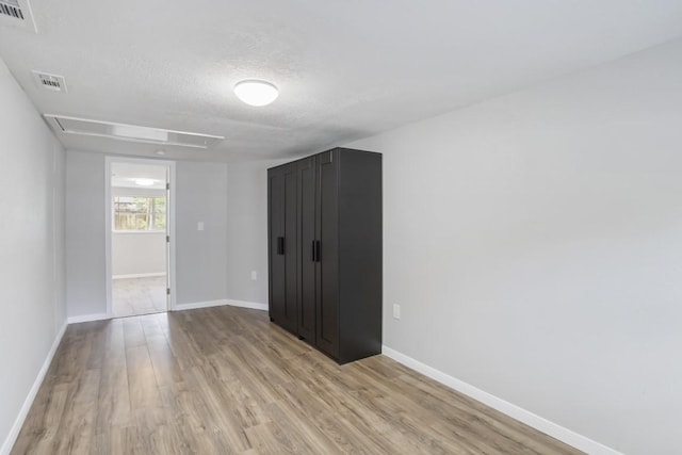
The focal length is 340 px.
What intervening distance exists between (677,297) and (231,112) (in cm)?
310

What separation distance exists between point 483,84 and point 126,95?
8.07ft

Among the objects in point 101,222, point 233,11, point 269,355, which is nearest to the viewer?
point 233,11

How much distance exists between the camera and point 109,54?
1.86m

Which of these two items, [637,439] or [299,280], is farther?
[299,280]

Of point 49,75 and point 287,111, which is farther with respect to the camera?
point 287,111

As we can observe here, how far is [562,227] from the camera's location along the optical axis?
2125mm

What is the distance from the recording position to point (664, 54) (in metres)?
1.73

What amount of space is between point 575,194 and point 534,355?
1067 mm

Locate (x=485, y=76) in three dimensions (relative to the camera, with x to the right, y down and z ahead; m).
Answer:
(0.89, -0.93, 2.12)

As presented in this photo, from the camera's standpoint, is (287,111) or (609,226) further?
(287,111)

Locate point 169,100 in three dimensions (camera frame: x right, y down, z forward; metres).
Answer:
(-1.27, -0.94, 2.56)

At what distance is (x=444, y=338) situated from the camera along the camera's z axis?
113 inches

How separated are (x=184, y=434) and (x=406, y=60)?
103 inches

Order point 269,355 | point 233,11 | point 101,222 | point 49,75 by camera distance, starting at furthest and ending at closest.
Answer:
point 101,222, point 269,355, point 49,75, point 233,11

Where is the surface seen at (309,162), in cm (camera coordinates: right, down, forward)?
(-33, -68, 361)

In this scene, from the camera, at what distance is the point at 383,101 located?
2574 mm

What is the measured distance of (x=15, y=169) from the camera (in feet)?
7.11

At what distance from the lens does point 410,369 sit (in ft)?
10.3

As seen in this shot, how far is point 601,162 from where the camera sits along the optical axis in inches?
77.0

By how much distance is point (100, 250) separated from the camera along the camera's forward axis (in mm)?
4578

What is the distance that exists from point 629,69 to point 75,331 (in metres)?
5.62

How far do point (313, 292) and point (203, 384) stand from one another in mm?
1299
